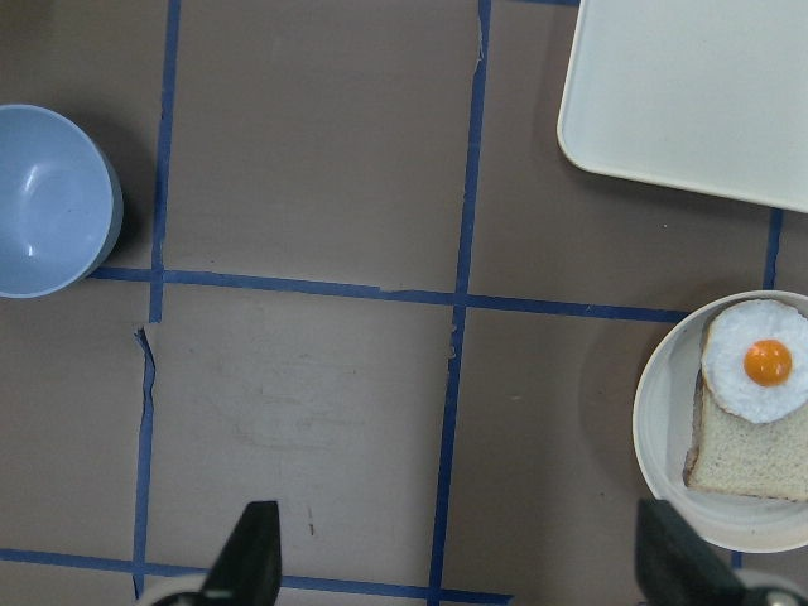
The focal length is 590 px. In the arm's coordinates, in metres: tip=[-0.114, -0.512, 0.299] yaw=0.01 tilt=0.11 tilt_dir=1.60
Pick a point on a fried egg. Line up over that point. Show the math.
Fried egg: at (755, 350)
Where the gripper would land: (427, 378)
Error right in the image ≈ 0.240 m
Error up in the image ≈ 0.021 m
Image right, in the arm's axes = (cos(yaw), sin(yaw)) = (cos(0.01), sin(0.01)) = (1.000, 0.010)
Image up, in the arm's axes = (-sin(yaw), cos(yaw)) = (-0.010, 1.000)
Move = error right × image right + error up × image up = 0.240 × (1.000, 0.010) + 0.021 × (-0.010, 1.000) = (0.240, 0.023) m
Goal = tip + move = (-0.114, -0.512) + (0.240, 0.023) = (0.126, -0.489) m
Distance to move = √(0.240² + 0.023²) = 0.241 m
Already lined up (within 0.02 m)? 0.241 ≥ 0.02, so no
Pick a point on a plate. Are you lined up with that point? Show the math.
Plate: at (736, 523)
Where the gripper would land: (427, 378)
Error right in the image ≈ 0.238 m
Error up in the image ≈ -0.116 m
Image right, in the arm's axes = (cos(yaw), sin(yaw)) = (cos(0.01), sin(0.01)) = (1.000, 0.010)
Image up, in the arm's axes = (-sin(yaw), cos(yaw)) = (-0.010, 1.000)
Move = error right × image right + error up × image up = 0.238 × (1.000, 0.010) + (-0.116) × (-0.010, 1.000) = (0.239, -0.114) m
Goal = tip + move = (-0.114, -0.512) + (0.239, -0.114) = (0.125, -0.626) m
Distance to move = √(0.239² + (-0.114)²) = 0.265 m
Lined up (within 0.02 m)? 0.265 ≥ 0.02, so no
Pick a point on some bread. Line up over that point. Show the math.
Bread: at (736, 457)
Where the gripper would land: (427, 378)
Error right in the image ≈ 0.232 m
Error up in the image ≈ -0.062 m
Image right, in the arm's axes = (cos(yaw), sin(yaw)) = (cos(0.01), sin(0.01)) = (1.000, 0.010)
Image up, in the arm's axes = (-sin(yaw), cos(yaw)) = (-0.010, 1.000)
Move = error right × image right + error up × image up = 0.232 × (1.000, 0.010) + (-0.062) × (-0.010, 1.000) = (0.233, -0.060) m
Goal = tip + move = (-0.114, -0.512) + (0.233, -0.060) = (0.119, -0.572) m
Distance to move = √(0.233² + (-0.060)²) = 0.241 m
Already lined up (within 0.02 m)? 0.241 ≥ 0.02, so no
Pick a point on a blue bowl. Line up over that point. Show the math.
Blue bowl: at (59, 188)
Where the gripper would land: (427, 378)
Error right in the image ≈ -0.284 m
Error up in the image ≈ 0.154 m
Image right, in the arm's axes = (cos(yaw), sin(yaw)) = (cos(0.01), sin(0.01)) = (1.000, 0.010)
Image up, in the arm's axes = (-sin(yaw), cos(yaw)) = (-0.010, 1.000)
Move = error right × image right + error up × image up = -0.284 × (1.000, 0.010) + 0.154 × (-0.010, 1.000) = (-0.286, 0.151) m
Goal = tip + move = (-0.114, -0.512) + (-0.286, 0.151) = (-0.400, -0.361) m
Distance to move = √((-0.286)² + 0.151²) = 0.323 m
Already lined up (within 0.02 m)? 0.323 ≥ 0.02, so no
